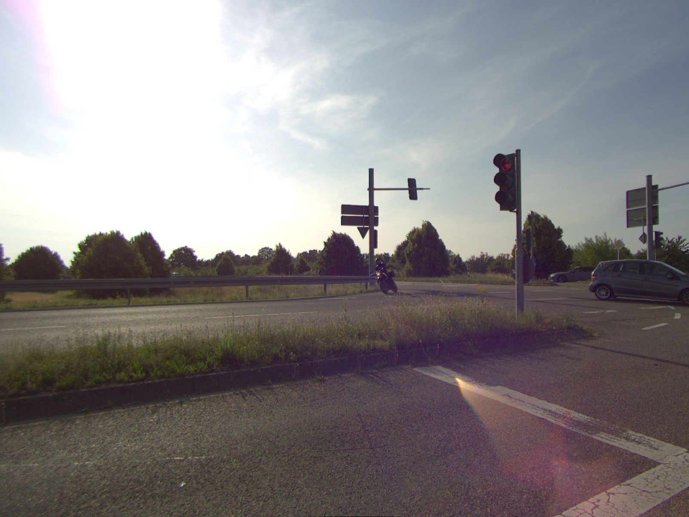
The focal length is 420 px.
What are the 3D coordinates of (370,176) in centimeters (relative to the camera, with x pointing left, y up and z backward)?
(-168, 503, -2709)

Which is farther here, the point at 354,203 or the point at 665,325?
the point at 354,203

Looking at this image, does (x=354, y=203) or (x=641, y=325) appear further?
(x=354, y=203)

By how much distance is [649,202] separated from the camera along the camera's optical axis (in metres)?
29.1

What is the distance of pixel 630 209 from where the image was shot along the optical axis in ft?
100

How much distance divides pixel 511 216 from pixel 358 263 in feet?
187

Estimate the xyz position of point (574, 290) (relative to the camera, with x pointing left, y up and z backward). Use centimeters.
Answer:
(-1094, -146, -1980)

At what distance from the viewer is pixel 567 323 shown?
8571 millimetres

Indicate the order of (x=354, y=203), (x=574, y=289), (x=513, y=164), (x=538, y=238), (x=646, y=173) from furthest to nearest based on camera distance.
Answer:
(x=538, y=238) > (x=646, y=173) > (x=354, y=203) > (x=574, y=289) > (x=513, y=164)

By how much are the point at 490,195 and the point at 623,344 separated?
3597 mm

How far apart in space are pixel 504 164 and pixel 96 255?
39.9 meters

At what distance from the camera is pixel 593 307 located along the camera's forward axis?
1290cm

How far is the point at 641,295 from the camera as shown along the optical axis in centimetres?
1655

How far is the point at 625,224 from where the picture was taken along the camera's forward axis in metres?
31.0

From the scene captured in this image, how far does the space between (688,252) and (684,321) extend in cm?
7898

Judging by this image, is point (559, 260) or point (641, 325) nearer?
point (641, 325)

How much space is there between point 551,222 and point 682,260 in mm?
34176

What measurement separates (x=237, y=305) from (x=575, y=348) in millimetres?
9015

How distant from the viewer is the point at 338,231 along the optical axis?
67.8 metres

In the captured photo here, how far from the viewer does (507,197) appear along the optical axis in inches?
339

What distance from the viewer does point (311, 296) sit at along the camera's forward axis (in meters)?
16.0

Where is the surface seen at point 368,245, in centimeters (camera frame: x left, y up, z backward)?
(-154, 81, -2698)

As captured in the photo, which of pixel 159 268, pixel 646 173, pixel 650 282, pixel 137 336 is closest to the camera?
pixel 137 336
